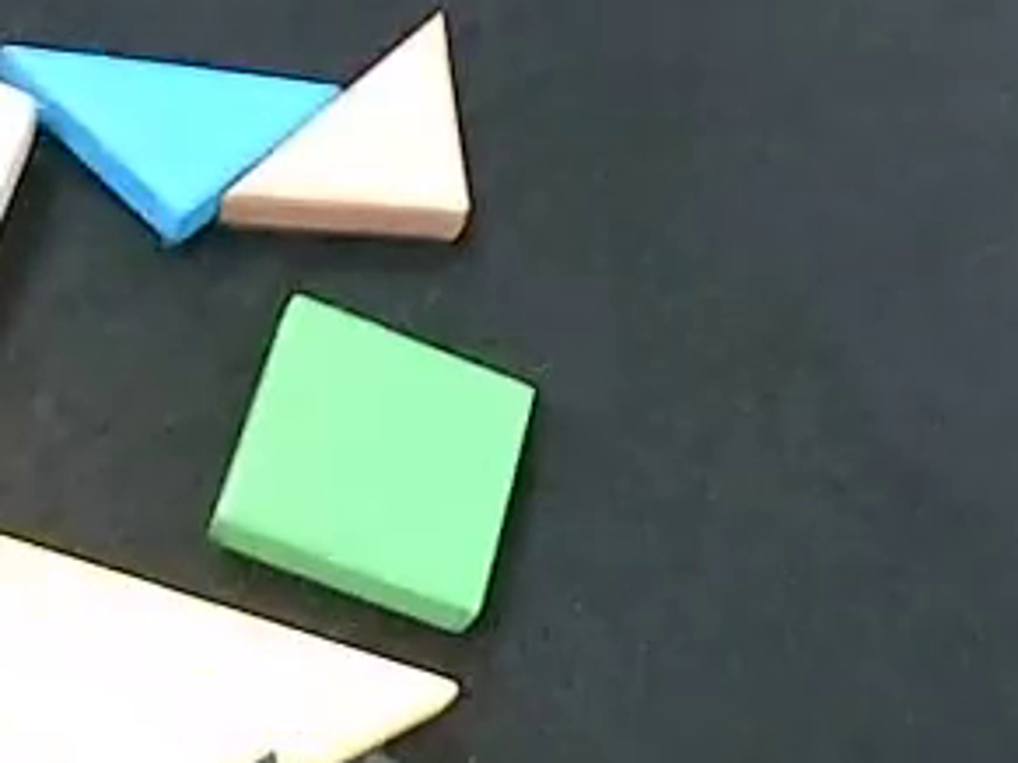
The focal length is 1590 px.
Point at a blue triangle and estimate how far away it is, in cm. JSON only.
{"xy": [159, 117], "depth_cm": 20.7}
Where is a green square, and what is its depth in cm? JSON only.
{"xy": [376, 460], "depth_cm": 19.5}
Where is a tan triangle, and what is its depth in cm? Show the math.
Position in the image: (376, 155)
Opposite edges: (325, 111), (437, 241)
Span in the image = sqrt((437 - 325)^2 + (241 - 111)^2) = 172 px
Physical span: about 2.3 cm
Depth = focal length * physical span / span in the image = 1590 * 2.3 / 172 = 21.3 cm
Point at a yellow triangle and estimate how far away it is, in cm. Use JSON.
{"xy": [19, 747], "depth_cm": 18.1}
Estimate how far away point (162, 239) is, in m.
0.208
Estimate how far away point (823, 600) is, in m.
0.216
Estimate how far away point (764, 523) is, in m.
0.218
